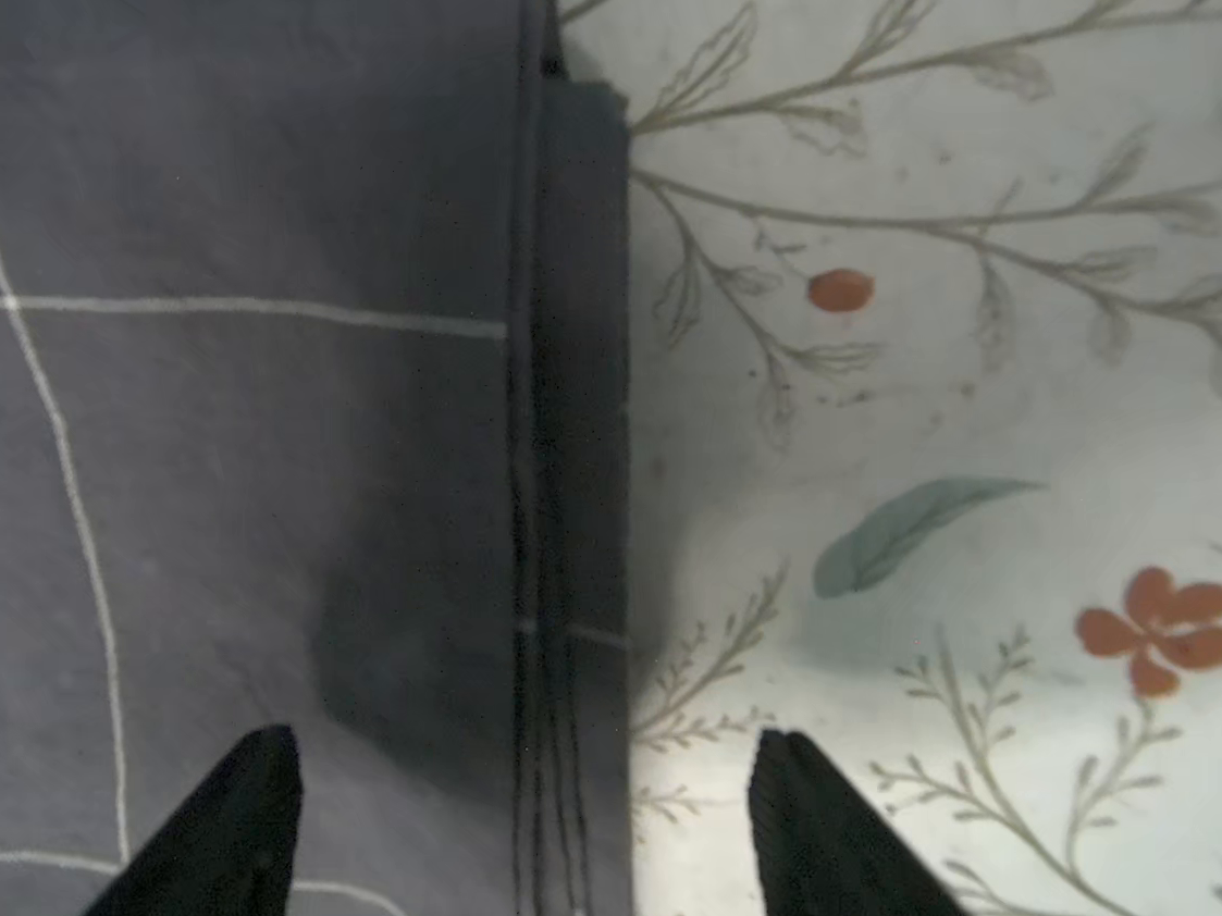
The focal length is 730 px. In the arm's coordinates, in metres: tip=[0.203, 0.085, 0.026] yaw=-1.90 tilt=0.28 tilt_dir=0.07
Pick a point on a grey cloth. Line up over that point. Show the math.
Grey cloth: at (74, 299)
Where the gripper would land: (552, 734)
Offset right in the image ≈ -0.060 m
Offset up in the image ≈ 0.057 m
Image right, in the arm's axes = (cos(yaw), sin(yaw)) = (cos(-1.90), sin(-1.90)) = (-0.323, -0.946)
Image up, in the arm's axes = (-sin(yaw), cos(yaw)) = (0.946, -0.323)
Move = offset right × image right + offset up × image up = -0.060 × (-0.323, -0.946) + 0.057 × (0.946, -0.323) = (0.073, 0.038) m
Goal = tip + move = (0.203, 0.085) + (0.073, 0.038) = (0.276, 0.123) m
Length of the move = √(0.073² + 0.038²) = 0.082 m
Lined up before moving (within 0.02 m)? 0.082 ≥ 0.02, so no
